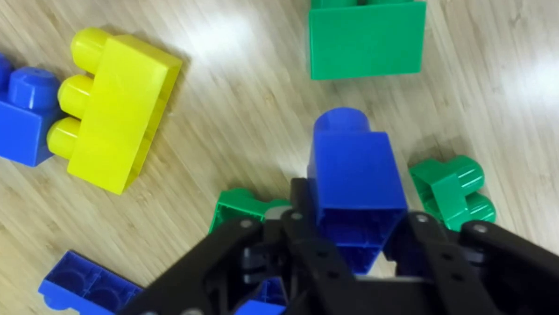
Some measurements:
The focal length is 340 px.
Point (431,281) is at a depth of 4 inches.
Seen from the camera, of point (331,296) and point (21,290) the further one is point (21,290).
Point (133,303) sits 3 inches from the camera.
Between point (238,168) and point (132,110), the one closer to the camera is point (132,110).
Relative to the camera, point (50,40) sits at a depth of 9 inches.
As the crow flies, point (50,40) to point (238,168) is 6 inches.
